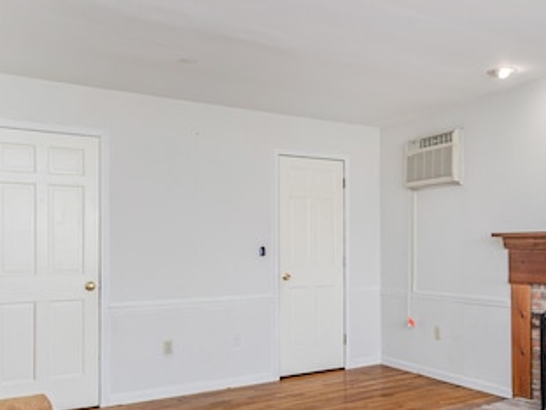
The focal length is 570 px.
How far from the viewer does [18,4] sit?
315 centimetres

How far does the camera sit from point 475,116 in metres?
4.60

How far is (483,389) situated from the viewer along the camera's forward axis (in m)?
4.35

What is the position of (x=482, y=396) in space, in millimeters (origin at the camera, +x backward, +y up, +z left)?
(-4222, -1506, -1639)

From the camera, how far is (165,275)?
4799 mm

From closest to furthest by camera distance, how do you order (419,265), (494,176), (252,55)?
(252,55), (494,176), (419,265)

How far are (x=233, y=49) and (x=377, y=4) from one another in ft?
3.47

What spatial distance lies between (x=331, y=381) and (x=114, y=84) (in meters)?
3.00

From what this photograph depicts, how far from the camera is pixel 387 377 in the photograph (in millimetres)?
5042

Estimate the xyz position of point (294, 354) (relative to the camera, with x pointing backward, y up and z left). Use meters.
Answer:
(-5.29, -1.39, -0.22)

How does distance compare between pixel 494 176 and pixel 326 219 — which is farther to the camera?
pixel 326 219

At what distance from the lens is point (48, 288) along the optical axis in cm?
446

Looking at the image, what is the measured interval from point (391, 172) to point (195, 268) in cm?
211

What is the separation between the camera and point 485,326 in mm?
4397

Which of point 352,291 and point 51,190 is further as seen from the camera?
point 352,291

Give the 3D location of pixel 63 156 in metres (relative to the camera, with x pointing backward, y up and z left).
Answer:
(-4.57, 0.34, 1.50)

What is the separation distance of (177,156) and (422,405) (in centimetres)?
277

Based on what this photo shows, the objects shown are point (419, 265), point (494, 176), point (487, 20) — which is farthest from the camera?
point (419, 265)

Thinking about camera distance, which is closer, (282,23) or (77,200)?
(282,23)

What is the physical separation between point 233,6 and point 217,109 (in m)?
2.08

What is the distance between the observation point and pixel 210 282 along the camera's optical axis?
4.96 meters

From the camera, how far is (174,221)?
15.9 ft

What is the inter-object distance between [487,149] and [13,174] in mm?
3544
